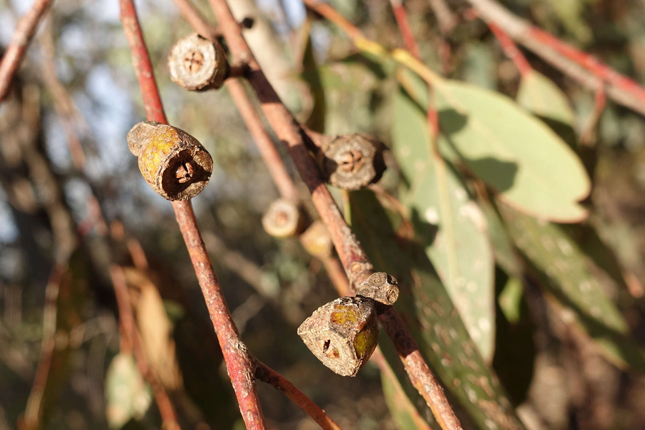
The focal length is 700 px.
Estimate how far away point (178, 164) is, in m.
0.113
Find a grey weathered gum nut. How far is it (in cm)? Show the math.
Position in the image: (170, 160)
Edges: (132, 127), (202, 189)
Apparent size = sqrt((202 - 132)**2 + (189 - 127)**2) = 94 px
True size ~ 1.5 cm
Depth = focal length * true size / apparent size = 700 * 1.5 / 94 = 11.2 cm
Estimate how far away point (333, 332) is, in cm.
10.7
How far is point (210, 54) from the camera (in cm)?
13.5
